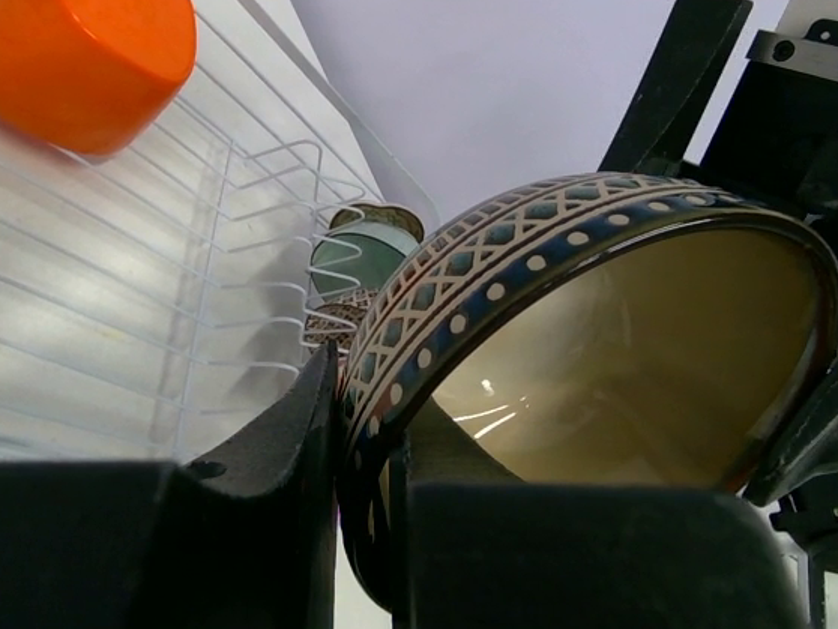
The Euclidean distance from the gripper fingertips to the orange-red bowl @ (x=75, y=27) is 24.0 centimeters.
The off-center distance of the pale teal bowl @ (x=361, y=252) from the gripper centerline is 2.5 centimeters left.
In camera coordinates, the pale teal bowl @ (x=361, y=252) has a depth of 47.4 centimeters.
